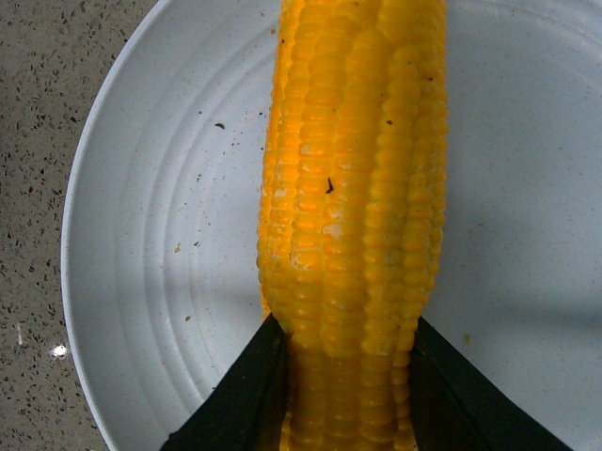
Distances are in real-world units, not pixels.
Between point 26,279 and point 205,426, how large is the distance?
0.139m

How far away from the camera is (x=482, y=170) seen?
0.118 m

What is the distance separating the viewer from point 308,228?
8.0 centimetres

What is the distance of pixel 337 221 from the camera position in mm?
78

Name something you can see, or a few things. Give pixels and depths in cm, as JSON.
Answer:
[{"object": "plate", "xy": [141, 235], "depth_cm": 12.9}]

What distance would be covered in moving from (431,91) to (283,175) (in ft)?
0.119

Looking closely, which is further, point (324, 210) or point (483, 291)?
point (483, 291)

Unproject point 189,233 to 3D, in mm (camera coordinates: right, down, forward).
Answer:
(-40, 1, 134)

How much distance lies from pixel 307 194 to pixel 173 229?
71 mm

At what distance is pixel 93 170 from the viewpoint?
0.378ft

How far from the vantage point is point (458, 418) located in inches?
2.64

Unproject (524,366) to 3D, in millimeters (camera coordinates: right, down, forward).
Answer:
(72, 44, 120)

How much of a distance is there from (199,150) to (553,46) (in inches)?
4.53

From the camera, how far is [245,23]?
113mm

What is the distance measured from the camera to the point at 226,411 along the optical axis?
0.211 ft

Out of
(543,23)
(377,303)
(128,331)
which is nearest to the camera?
(377,303)

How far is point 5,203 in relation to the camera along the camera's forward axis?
156 mm

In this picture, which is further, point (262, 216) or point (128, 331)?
point (128, 331)
